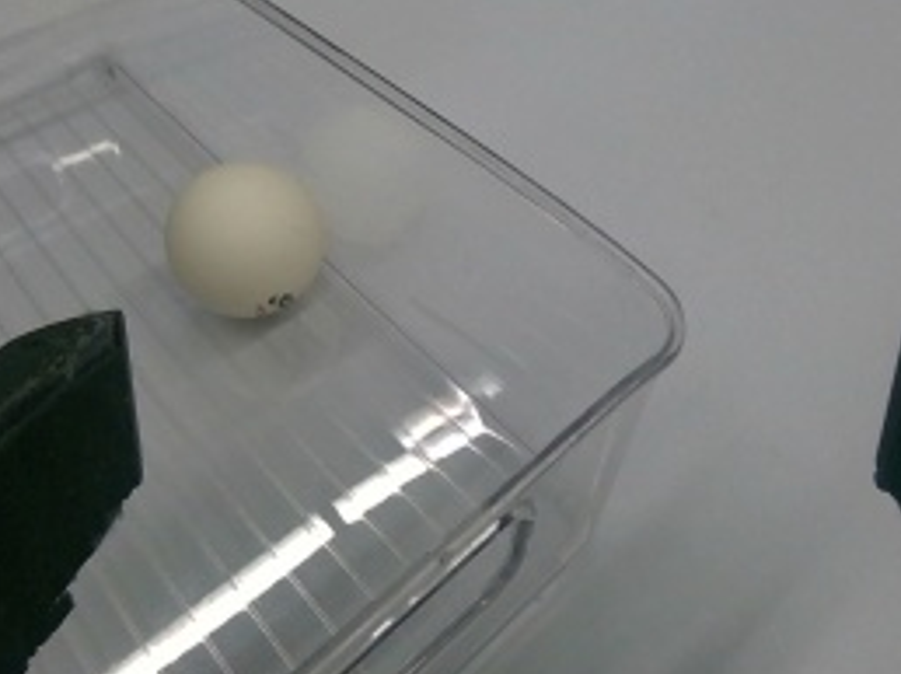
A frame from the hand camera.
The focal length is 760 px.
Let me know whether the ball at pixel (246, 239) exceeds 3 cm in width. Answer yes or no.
Yes.
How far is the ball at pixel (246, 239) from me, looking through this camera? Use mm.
194
